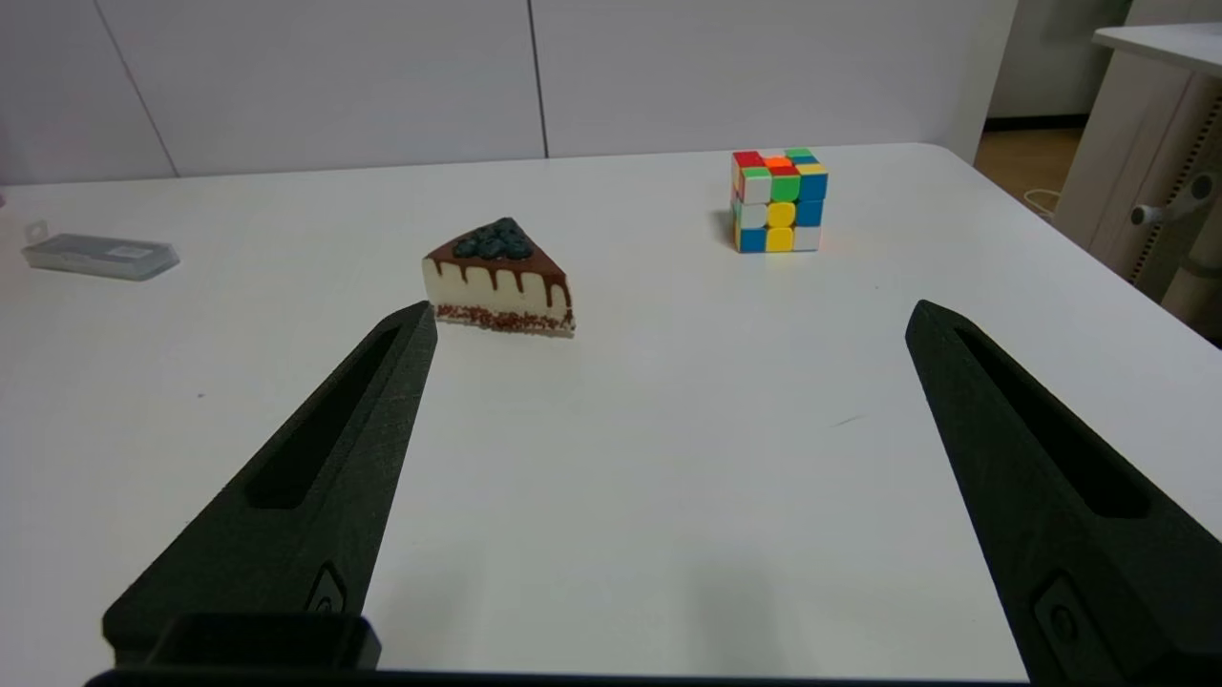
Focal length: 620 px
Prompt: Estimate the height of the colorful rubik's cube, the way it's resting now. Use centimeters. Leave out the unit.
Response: 6.0

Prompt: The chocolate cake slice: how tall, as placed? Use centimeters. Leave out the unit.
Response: 4.7

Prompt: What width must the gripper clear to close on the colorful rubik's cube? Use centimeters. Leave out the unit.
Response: 6.0

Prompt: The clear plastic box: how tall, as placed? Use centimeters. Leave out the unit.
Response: 1.6

